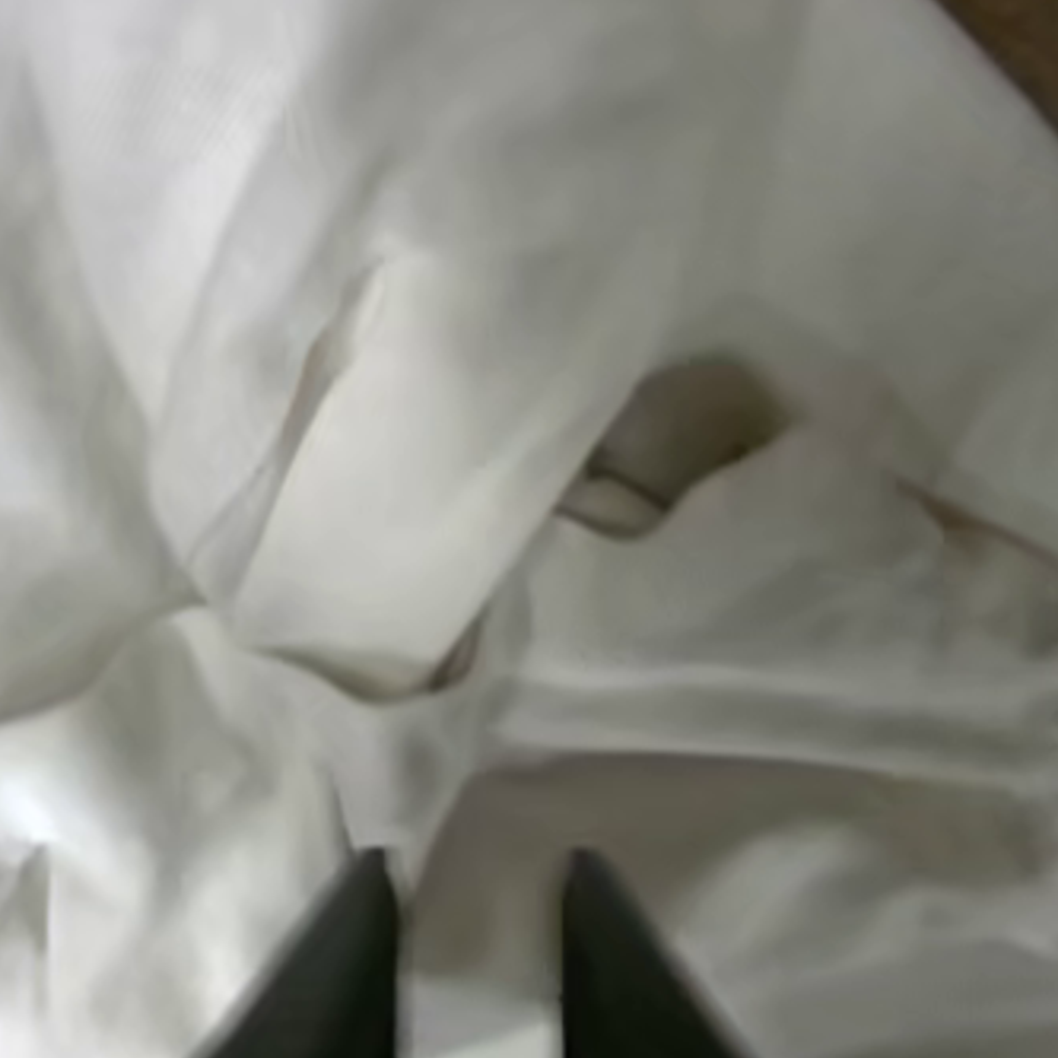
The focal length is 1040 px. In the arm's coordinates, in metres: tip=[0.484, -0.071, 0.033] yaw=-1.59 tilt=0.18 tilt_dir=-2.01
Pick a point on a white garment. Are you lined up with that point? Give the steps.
White garment: at (81, 306)
Going straight down, the gripper lands at: (446, 721)
Offset right in the picture ≈ -0.034 m
Offset up in the picture ≈ 0.046 m
Picture right, in the arm's axes = (cos(yaw), sin(yaw)) = (cos(-1.59), sin(-1.59)) = (-0.019, -1.000)
Picture up, in the arm's axes = (-sin(yaw), cos(yaw)) = (1.000, -0.019)
Move = offset right × picture right + offset up × picture up = -0.034 × (-0.019, -1.000) + 0.046 × (1.000, -0.019) = (0.047, 0.033) m
Goal = tip + move = (0.484, -0.071) + (0.047, 0.033) = (0.531, -0.038) m
Distance to move = √(0.047² + 0.033²) = 0.057 m
Lined up (within 0.02 m)? 0.057 ≥ 0.02, so no
